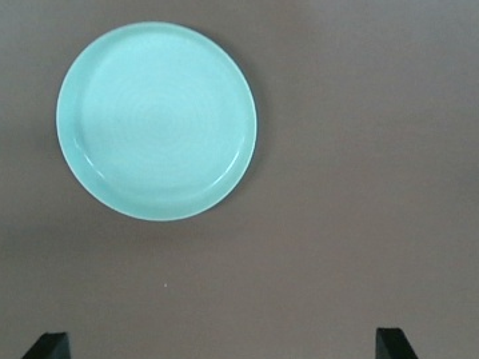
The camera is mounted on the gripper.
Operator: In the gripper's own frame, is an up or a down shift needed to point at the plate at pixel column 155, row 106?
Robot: You'd move up.
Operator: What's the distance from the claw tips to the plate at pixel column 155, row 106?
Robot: Looks like 34.8 centimeters.
